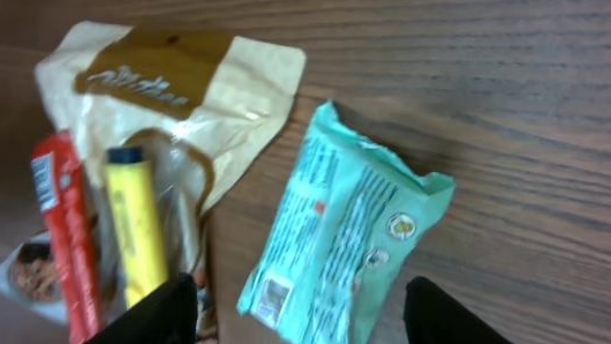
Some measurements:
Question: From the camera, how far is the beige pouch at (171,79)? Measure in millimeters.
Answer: I'd estimate 197 millimeters.

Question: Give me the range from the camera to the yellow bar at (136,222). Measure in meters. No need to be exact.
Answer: 0.19 meters or so.

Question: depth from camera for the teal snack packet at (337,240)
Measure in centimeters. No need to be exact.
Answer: The teal snack packet at (337,240) sits about 17 centimeters away.

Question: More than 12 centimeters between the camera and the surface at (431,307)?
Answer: no

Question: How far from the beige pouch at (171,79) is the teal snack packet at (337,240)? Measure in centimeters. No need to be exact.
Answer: Roughly 12 centimeters.

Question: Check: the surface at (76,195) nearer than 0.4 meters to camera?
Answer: yes

